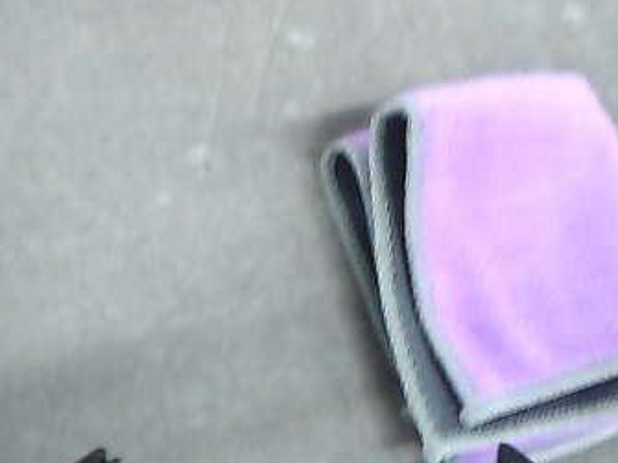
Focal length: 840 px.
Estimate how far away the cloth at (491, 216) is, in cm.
30.6
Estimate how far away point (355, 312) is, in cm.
30.5
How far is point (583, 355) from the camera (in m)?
0.306
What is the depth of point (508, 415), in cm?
29.4
